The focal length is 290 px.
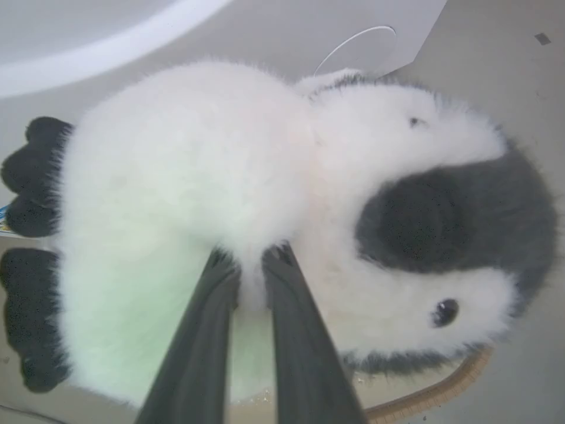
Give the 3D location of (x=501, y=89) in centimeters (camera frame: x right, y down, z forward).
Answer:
(31.8, -17.8, 42.7)

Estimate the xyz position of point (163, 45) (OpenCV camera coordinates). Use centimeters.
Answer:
(-9.0, -12.6, 20.5)

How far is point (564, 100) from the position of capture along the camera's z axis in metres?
0.416

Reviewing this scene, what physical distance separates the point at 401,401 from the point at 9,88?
1.206ft

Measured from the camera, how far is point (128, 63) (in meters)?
0.205

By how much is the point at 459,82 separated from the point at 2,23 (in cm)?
52.5

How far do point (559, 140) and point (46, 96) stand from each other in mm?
596

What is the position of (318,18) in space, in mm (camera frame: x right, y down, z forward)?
(31, -167, 245)

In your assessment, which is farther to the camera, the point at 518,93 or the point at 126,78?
the point at 518,93

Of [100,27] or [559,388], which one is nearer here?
[100,27]

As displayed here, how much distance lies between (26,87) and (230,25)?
0.521ft

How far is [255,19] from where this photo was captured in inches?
8.60

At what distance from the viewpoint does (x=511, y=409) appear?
0.329m

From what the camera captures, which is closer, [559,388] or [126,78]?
[126,78]

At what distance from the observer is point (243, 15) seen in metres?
0.211

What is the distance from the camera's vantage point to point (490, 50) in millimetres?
441

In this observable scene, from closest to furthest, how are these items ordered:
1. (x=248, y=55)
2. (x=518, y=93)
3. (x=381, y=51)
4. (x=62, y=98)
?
1. (x=62, y=98)
2. (x=248, y=55)
3. (x=381, y=51)
4. (x=518, y=93)

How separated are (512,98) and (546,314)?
29.4 cm

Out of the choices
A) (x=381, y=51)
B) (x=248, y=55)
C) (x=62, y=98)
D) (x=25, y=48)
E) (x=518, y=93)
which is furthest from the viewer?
(x=518, y=93)

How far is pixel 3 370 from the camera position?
0.394 meters

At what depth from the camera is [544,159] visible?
398 mm

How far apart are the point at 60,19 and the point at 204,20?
97 millimetres

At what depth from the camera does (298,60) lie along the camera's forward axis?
0.285m
